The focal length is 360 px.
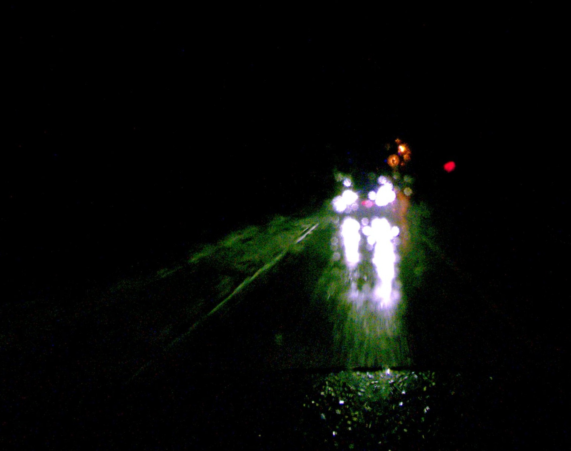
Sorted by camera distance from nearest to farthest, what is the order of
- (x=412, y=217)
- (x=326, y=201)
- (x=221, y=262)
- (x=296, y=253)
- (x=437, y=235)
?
(x=221, y=262)
(x=296, y=253)
(x=437, y=235)
(x=412, y=217)
(x=326, y=201)

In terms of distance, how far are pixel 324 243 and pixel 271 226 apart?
114 inches

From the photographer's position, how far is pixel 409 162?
6461 centimetres

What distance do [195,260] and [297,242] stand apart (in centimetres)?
290

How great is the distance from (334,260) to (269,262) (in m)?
1.32

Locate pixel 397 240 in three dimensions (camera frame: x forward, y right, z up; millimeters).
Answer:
(9652, 2996, -434)

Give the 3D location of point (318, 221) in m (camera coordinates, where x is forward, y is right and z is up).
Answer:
(13.97, 1.20, 0.12)

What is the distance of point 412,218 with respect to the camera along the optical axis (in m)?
14.5

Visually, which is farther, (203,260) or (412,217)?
(412,217)

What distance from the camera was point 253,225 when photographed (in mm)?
12520

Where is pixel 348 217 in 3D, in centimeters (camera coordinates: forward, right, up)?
(1619, 275, 32)

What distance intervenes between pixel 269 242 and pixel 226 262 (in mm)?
2420

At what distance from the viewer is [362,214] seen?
55.1 ft

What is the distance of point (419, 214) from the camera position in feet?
52.8

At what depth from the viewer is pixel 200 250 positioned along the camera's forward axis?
837 cm

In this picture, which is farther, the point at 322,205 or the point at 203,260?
the point at 322,205

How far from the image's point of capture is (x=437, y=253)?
7684 millimetres

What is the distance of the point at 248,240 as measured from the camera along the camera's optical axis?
1004 centimetres

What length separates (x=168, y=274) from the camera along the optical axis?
260 inches

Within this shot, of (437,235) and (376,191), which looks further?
(376,191)

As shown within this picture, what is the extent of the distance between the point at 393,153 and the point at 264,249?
214ft

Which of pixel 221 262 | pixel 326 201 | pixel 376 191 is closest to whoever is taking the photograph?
pixel 221 262

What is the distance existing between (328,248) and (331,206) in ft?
38.2
